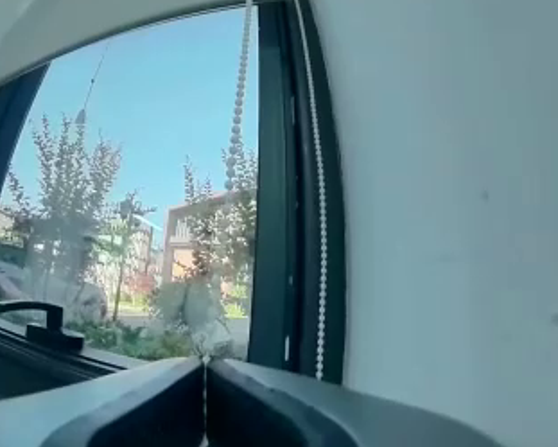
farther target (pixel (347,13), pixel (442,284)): pixel (347,13)
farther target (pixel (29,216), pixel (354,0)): pixel (29,216)
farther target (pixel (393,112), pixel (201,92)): pixel (201,92)
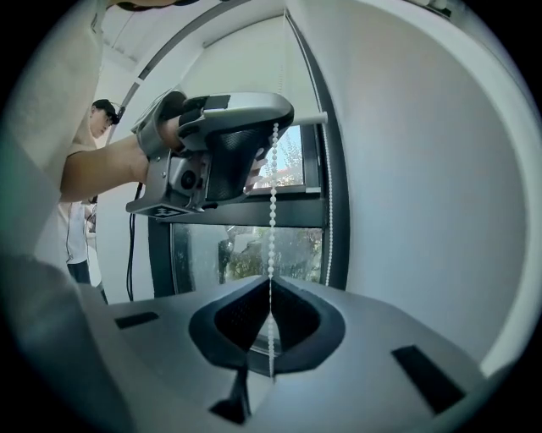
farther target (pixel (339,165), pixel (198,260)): pixel (198,260)
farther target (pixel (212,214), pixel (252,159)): pixel (212,214)
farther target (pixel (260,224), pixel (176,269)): pixel (176,269)
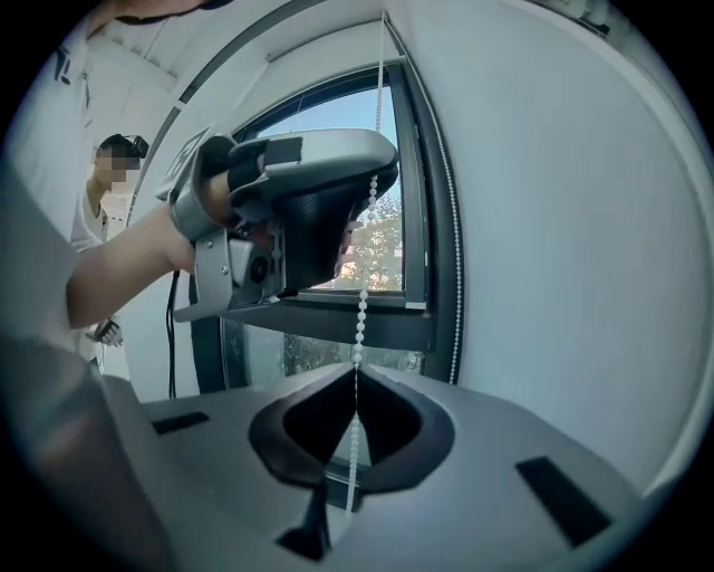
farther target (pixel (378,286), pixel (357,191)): pixel (378,286)
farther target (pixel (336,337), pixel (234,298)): pixel (336,337)
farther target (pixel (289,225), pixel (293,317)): pixel (293,317)
